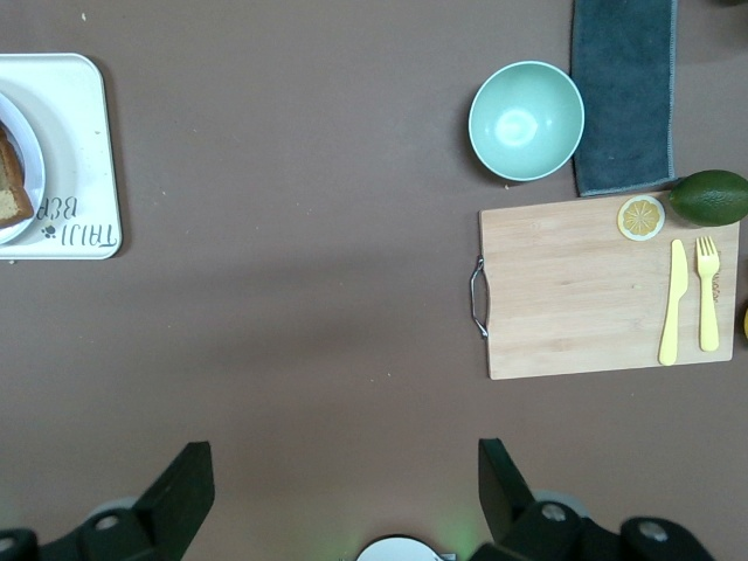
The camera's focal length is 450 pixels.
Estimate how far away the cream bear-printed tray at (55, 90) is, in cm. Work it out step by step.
Physical size ~ 26.9 cm
Edge pixels: (60, 54), (60, 258)
Size in pixels = 258 - 54 = 204 px
Depth = focal length * physical size / size in pixels = 450 * 26.9 / 204 = 59.3 cm
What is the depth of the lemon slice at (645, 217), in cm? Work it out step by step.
Physical size ~ 5.9 cm
Edge pixels: (617, 217), (664, 217)
Size in pixels = 664 - 617 = 47 px
Depth = focal length * physical size / size in pixels = 450 * 5.9 / 47 = 56.5 cm
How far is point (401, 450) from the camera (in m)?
0.67
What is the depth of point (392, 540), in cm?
69.9
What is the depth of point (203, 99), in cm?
58.3
